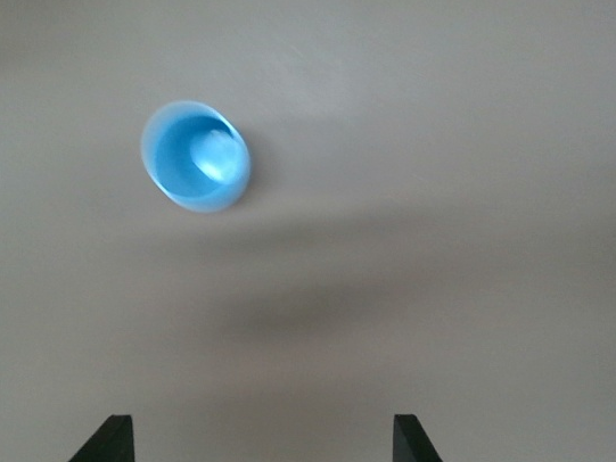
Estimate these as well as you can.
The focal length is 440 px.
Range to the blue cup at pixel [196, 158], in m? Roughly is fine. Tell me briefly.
From the viewpoint of this photo, the blue cup at pixel [196, 158] is 0.42 m away.
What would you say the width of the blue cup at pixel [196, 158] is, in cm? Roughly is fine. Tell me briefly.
Width-wise, the blue cup at pixel [196, 158] comes in at 12 cm.
